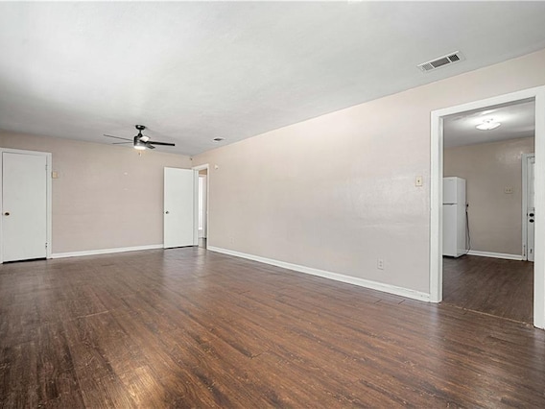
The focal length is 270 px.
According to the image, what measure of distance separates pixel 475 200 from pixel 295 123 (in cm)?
488

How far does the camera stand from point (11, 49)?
257 centimetres

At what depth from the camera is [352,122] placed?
4034 millimetres

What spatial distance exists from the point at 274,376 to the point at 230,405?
0.37m

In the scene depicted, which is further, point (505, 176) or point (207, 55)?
point (505, 176)

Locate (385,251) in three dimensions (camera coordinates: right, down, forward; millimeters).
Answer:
(1505, 620, 3651)

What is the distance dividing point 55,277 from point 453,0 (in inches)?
232

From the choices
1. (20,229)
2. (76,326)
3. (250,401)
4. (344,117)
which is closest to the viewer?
(250,401)

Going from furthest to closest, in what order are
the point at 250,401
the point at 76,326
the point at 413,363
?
the point at 76,326 > the point at 413,363 > the point at 250,401

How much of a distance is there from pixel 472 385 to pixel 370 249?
214cm

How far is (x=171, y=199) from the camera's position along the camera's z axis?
746cm

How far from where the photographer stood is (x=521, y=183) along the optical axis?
5788 mm

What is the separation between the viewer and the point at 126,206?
22.6 ft

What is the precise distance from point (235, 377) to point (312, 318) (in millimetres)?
1177

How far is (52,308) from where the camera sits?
10.0 ft

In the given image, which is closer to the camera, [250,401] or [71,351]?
[250,401]

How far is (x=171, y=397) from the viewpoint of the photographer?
1.62 m

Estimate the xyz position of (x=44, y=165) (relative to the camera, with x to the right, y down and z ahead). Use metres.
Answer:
(-4.79, -0.82, 5.82)

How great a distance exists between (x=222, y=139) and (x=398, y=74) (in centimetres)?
393

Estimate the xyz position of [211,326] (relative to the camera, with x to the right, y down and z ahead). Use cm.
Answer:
(-57, 115, 260)

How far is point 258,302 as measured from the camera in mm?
3254

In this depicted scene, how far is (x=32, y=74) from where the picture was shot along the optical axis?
3.05 meters

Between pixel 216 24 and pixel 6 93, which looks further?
pixel 6 93
